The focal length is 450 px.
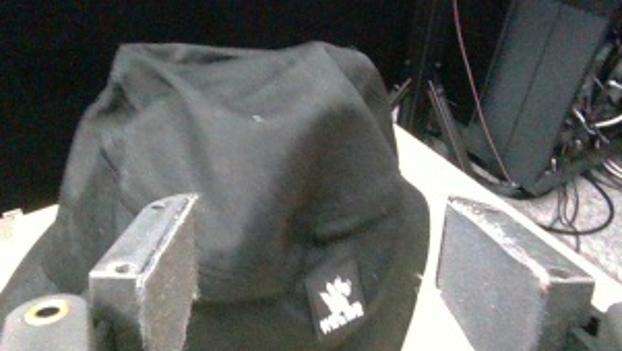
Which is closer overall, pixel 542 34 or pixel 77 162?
pixel 77 162

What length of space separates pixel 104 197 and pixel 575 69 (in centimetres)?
132.9

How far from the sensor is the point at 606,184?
1.624m

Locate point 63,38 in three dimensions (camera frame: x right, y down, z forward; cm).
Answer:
(-54.2, -30.0, 94.6)

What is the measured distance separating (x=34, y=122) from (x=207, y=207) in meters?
1.042

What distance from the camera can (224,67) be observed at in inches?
8.36

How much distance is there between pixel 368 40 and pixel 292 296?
129.2cm

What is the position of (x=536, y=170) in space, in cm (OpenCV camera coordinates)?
(67.5, -1.4, 141.4)

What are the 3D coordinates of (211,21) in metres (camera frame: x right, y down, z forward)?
(-0.247, -0.380, 1.107)

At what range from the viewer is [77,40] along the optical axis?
0.965 m

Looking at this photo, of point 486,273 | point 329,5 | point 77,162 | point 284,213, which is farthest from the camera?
point 329,5

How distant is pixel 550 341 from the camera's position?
7.1cm

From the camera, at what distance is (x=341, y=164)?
0.203m

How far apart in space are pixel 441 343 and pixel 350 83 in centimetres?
28.2

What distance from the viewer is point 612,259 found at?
53.88 inches

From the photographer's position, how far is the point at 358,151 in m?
0.207

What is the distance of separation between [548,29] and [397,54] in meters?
0.421

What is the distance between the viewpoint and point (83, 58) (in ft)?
3.252

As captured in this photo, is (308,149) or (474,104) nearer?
(308,149)

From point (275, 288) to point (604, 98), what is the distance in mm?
1648

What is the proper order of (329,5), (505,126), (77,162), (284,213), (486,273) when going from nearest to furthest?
(486,273) < (284,213) < (77,162) < (329,5) < (505,126)

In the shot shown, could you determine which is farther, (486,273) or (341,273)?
(341,273)

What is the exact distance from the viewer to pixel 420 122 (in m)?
1.590
